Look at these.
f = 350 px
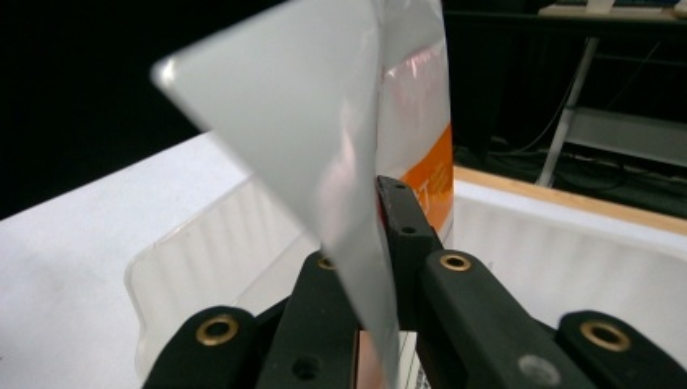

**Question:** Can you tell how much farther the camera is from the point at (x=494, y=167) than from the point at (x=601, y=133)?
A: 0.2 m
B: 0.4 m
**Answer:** B

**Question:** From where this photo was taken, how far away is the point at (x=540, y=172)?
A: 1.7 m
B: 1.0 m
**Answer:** A

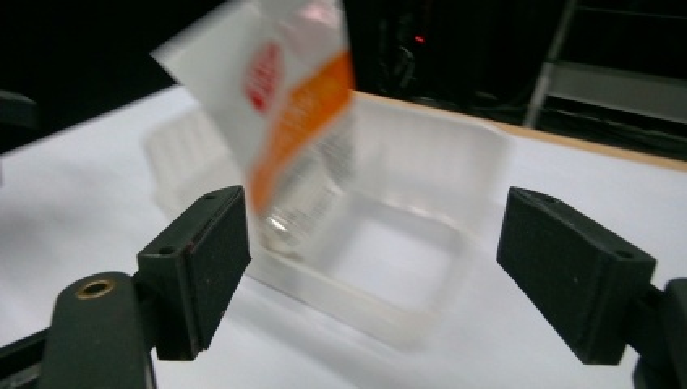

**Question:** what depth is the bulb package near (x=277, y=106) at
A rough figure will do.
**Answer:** 0.2 m

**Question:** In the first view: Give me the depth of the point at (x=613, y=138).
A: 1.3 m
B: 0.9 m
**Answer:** A

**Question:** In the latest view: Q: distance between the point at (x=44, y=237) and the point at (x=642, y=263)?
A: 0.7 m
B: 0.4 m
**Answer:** B

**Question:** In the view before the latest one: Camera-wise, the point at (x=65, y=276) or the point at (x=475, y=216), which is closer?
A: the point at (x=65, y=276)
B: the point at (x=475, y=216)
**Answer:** B

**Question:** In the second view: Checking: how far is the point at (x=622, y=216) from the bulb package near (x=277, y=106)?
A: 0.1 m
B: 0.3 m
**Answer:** B

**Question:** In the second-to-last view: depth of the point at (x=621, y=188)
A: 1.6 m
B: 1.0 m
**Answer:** A

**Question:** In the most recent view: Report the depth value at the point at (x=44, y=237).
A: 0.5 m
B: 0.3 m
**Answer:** B

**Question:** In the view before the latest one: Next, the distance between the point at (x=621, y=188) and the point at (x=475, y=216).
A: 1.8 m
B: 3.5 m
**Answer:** A

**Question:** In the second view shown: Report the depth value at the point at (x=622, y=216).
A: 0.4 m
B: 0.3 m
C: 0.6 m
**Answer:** B

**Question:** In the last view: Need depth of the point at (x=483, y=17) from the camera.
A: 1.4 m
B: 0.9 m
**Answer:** A

